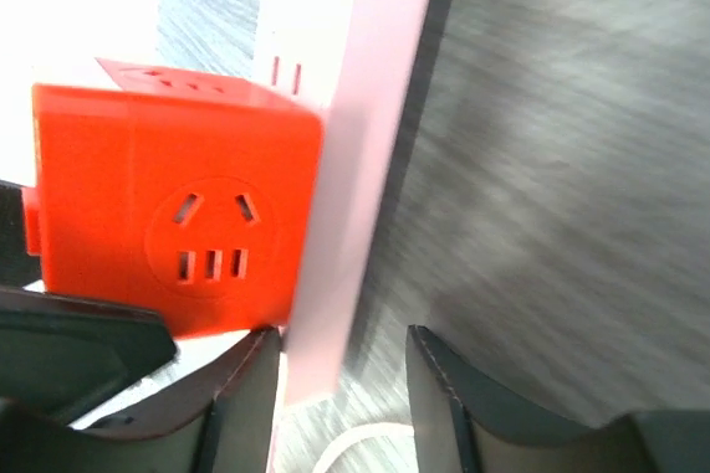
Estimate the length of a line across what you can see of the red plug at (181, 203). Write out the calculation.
Actual size ≈ 6.0 cm
Edge pixels: (37, 181), (306, 222)
Apparent size = √((306 − 37)² + (222 − 181)²) = 272 px
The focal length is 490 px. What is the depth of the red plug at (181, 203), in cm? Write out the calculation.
Depth = focal length × actual size ÷ apparent size = 490 × 6.0 ÷ 272 = 10.8 cm
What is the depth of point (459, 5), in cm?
12.8
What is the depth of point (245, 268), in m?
0.122
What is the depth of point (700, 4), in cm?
8.4
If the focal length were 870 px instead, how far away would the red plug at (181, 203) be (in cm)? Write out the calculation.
Depth = focal length × actual size ÷ apparent size = 870 × 6.0 ÷ 272 = 19.2 cm
